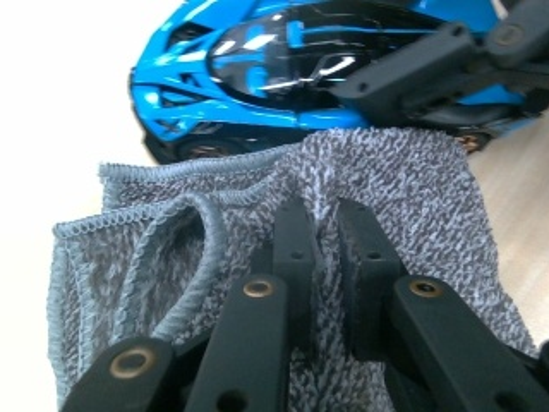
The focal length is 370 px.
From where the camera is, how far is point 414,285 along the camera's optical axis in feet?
0.22

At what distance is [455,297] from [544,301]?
9.2 centimetres

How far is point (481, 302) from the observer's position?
87mm

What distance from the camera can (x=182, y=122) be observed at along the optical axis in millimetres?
127

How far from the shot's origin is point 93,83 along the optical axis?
15.8cm

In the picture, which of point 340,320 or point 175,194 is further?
point 175,194

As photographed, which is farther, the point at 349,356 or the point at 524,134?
the point at 524,134

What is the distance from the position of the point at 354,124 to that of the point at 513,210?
0.239 ft

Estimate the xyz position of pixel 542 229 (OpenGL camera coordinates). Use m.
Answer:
(0.101, -0.009, -0.137)

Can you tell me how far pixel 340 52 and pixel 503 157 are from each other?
82 mm

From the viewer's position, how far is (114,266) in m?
0.10

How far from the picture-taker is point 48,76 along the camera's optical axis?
6.25 inches

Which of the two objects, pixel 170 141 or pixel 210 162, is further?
pixel 170 141

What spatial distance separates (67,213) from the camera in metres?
0.14

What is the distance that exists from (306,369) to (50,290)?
69 millimetres

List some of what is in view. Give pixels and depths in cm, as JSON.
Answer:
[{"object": "car", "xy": [265, 69], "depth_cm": 12.8}, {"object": "grey knitted cloth", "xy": [400, 198], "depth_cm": 9.3}]

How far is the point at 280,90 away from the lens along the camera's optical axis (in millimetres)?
125

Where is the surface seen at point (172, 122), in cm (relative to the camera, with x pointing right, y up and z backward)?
(-3.5, 2.8, -12.7)
